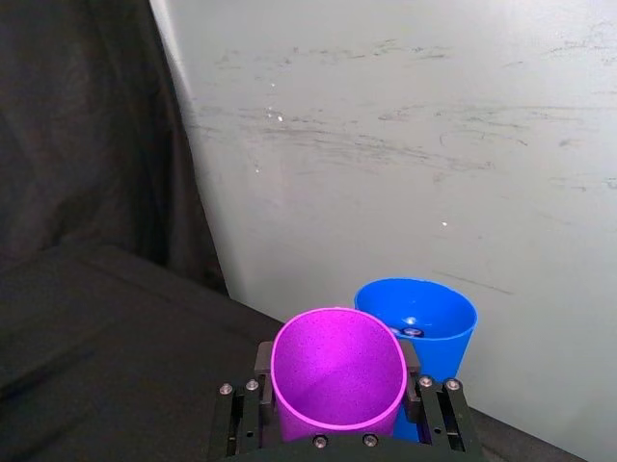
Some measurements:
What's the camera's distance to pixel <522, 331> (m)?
Somewhere near 0.570 meters.
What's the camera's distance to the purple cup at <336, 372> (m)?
Somewhere near 0.171 meters.
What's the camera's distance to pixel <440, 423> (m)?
Somewhere near 0.126 meters.
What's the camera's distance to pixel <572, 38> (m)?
Somewhere near 0.394 meters.
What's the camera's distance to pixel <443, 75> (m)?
Somewhere near 0.489 meters.
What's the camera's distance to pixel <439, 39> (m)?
Somewhere near 0.475 meters.
